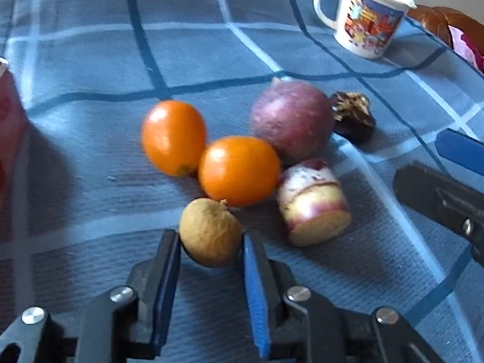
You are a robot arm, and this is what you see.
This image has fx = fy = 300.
The physical width of the orange near (238,171) comes out to 0.04 metres.
The segment joining the mug near (372,6) and the orange near (238,171) has a length of 0.29 metres.
From the camera's viewpoint, the closer of the small brown fruit near (209,230) and the mug is the small brown fruit.
